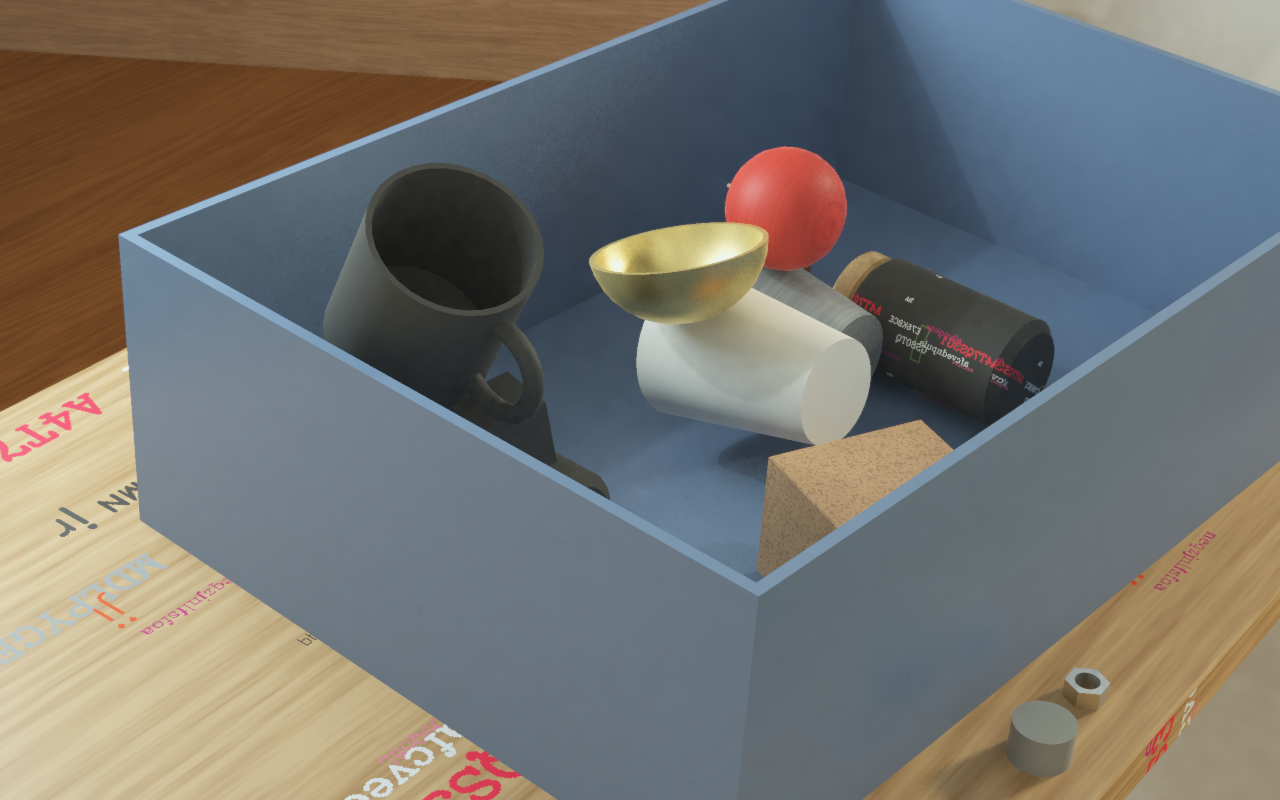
The camera sees the mug at pixel (446, 263) at a depth of 43.3 inches.
The Euclidean distance from the bowl at pixel (682, 286) to the nut at pixel (1085, 688) measures 11.1 inches.
The camera is separated from the cup at pixel (757, 371) by 45.9 inches.
The bowl at pixel (682, 286) lies at roughly 44.4 inches from the camera.
